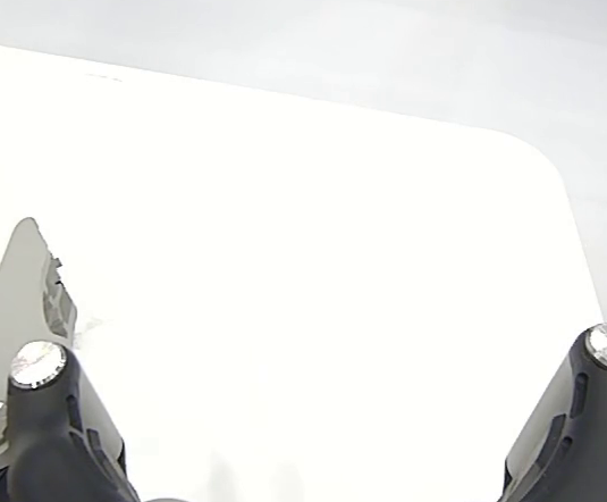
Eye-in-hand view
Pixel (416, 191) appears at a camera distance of 38.2 centimeters.
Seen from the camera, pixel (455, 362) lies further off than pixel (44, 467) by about 22.9 centimeters.
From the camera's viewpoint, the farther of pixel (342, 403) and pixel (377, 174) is pixel (377, 174).
